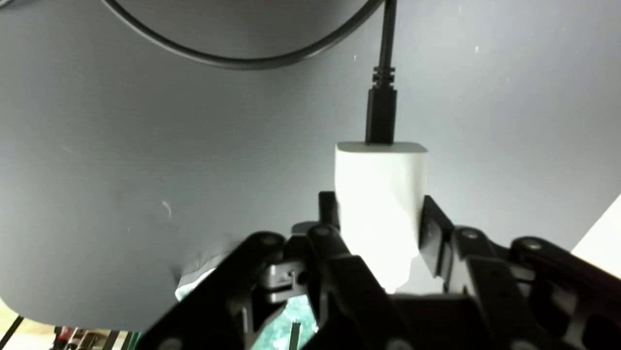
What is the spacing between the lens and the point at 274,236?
120 millimetres

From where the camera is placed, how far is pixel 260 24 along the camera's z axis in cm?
25.3

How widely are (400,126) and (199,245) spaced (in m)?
0.260

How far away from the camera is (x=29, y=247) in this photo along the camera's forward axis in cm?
42.1

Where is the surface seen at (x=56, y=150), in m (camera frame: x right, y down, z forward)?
(-0.237, -0.024, 0.330)

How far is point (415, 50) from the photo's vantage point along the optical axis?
261 millimetres

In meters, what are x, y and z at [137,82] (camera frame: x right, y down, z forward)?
(-0.140, -0.075, 0.284)

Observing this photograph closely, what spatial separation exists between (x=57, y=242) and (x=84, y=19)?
0.917 feet

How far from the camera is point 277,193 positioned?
13.96 inches

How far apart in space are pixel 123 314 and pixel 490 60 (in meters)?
0.550

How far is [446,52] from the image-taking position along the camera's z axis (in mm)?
261

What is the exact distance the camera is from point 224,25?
25.5 centimetres

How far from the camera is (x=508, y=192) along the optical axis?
342mm

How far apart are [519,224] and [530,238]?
283 mm

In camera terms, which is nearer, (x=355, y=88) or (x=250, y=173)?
(x=355, y=88)

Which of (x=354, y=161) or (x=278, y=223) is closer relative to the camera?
(x=354, y=161)
